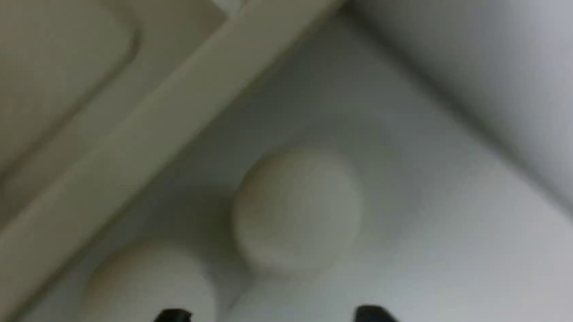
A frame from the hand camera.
From where the picture was taken, pixel (523,7) is about 18.1 cm away.
Pixel (422,191) lies at roughly 22.0 cm from the camera.
For pixel (567,32) versus pixel (497,137), closer to the camera is pixel (567,32).
The z-distance from the camera to pixel (397,205) is 21.8 cm.
